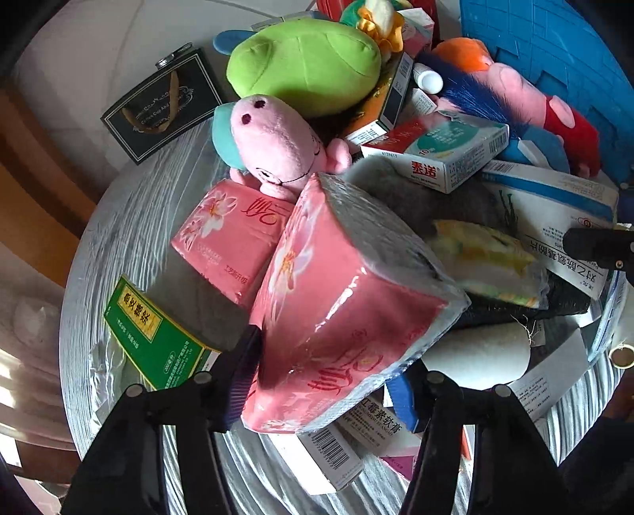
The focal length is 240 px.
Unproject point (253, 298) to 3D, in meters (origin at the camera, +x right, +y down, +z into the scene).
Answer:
(-0.044, 0.021, 0.166)

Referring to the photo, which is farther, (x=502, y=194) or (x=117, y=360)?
(x=117, y=360)

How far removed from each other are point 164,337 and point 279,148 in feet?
0.52

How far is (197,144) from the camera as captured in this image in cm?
38.7

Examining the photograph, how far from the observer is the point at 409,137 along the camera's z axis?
143 millimetres

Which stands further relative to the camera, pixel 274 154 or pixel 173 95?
pixel 173 95

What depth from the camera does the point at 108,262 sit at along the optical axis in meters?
0.30

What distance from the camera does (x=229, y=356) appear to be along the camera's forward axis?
8.7 cm

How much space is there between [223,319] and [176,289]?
0.259ft

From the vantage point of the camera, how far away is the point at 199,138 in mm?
401

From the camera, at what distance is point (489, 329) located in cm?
12.0

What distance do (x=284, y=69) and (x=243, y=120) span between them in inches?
2.23

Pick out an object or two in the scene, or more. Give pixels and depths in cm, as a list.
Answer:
- green box [155,333]: 15.1 cm
- green plush [305,63]: 13.7 cm
- pink pig plush [274,139]: 14.8 cm
- black gift box [163,103]: 36.9 cm
- large pink tissue pack [349,317]: 6.5 cm
- round table [131,222]: 33.2 cm

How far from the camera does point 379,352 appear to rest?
6.9 centimetres

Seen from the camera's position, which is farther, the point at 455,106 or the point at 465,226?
the point at 455,106

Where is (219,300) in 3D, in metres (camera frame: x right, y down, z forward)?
(-0.091, 0.030, 0.216)

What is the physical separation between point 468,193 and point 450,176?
2.5 centimetres

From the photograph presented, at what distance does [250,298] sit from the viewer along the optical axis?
0.540 ft
